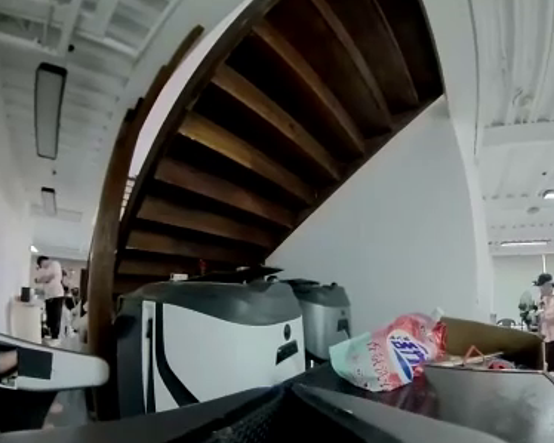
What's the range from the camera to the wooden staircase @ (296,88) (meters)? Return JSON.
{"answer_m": 1.23}

